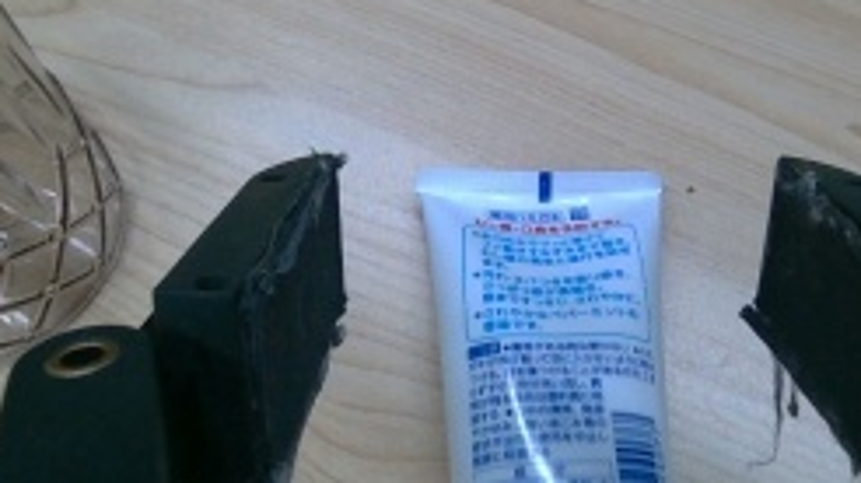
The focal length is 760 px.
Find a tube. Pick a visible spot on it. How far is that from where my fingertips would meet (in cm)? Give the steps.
Where the fingertips would meet: pixel (552, 229), depth ≈ 11.2 cm
Tube: pixel (558, 358), depth ≈ 15.4 cm
Forward = object depth - fingertip depth = 15.4 - 11.2 = 4.2 cm
Right of the fingertips ≈ 0.5 cm
Down from the fingertips ≈ 2.9 cm
Straight-line distance = sqrt(forward^2 + right^2 + down^2) = sqrt(4.2^2 + 0.5^2 + 2.9^2) = 5.1 cm
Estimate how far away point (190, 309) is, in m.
0.07
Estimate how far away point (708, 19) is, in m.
0.23
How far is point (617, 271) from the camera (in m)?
0.17
